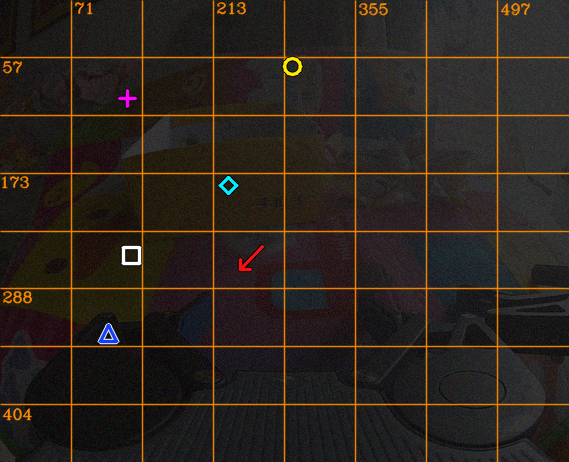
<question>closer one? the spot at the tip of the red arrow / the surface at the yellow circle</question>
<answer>the spot at the tip of the red arrow</answer>
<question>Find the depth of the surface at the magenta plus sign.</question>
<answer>~16.0 in</answer>
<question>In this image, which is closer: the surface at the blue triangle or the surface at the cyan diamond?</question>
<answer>the surface at the blue triangle</answer>
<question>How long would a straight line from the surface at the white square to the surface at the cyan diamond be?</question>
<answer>~3.7 in</answer>
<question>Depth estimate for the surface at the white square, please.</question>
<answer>~7.1 in</answer>
